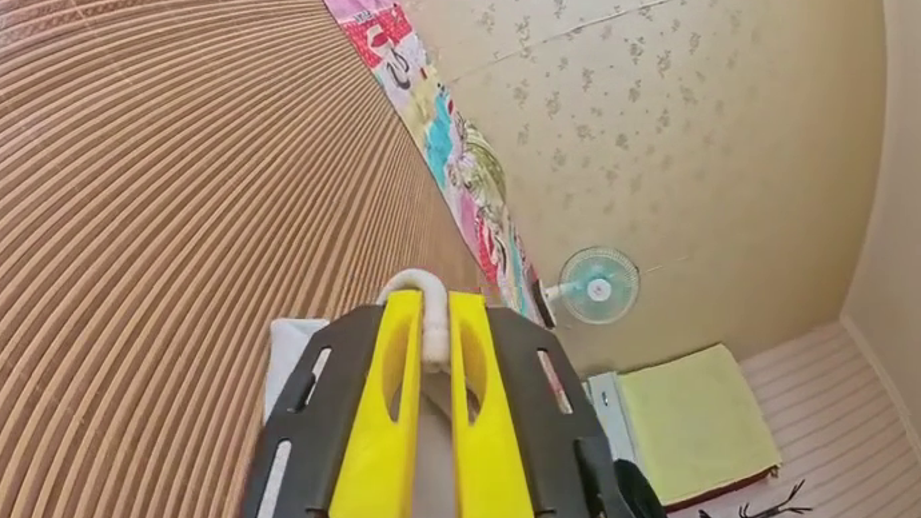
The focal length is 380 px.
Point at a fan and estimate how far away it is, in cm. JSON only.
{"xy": [598, 285], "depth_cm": 173.9}
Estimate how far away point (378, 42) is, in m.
0.836
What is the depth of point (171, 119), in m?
0.248
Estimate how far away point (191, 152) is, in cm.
26.3
